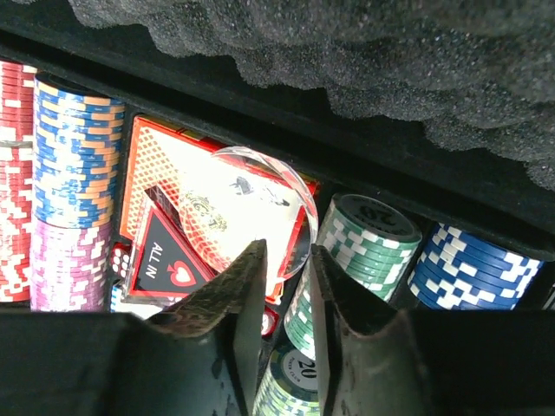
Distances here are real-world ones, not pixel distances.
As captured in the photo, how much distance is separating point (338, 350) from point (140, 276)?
0.452 ft

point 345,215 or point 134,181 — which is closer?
point 345,215

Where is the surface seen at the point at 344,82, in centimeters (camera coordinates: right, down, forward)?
(1.8, -3.4, 9.9)

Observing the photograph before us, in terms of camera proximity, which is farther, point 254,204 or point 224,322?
point 254,204

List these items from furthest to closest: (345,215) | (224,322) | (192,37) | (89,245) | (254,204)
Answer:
(89,245), (254,204), (345,215), (192,37), (224,322)

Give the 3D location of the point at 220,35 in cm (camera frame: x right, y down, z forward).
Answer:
(-1.6, -4.9, 10.6)

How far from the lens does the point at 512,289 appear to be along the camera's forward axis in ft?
0.430

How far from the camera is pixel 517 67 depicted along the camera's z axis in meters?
0.062

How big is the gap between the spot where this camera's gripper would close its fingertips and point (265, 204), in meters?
0.025

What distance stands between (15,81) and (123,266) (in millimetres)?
101

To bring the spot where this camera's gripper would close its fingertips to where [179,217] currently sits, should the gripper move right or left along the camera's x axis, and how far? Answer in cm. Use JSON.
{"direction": "left", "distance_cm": 5.0}

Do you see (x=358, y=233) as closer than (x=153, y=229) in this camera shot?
Yes

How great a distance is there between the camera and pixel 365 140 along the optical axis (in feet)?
0.435

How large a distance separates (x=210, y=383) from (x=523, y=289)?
0.121 meters

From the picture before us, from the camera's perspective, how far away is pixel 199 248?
179 mm

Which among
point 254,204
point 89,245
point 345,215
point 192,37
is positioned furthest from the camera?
point 89,245

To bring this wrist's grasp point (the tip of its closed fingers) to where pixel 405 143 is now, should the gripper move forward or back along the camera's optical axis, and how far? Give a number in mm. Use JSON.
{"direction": "back", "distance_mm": 21}

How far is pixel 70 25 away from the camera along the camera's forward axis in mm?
154

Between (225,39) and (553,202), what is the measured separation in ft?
0.382

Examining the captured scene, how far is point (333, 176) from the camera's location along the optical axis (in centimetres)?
13.9

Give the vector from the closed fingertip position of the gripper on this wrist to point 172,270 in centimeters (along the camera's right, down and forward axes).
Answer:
(-5.5, 1.4, 3.7)

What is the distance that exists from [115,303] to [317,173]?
0.144m

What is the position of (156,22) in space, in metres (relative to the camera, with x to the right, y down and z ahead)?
(-0.041, -0.063, 0.127)

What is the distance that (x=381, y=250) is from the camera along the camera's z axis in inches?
5.47

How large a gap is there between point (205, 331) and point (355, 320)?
2.9cm

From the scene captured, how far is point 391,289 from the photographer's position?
0.152m

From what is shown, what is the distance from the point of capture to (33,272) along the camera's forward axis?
0.202 m
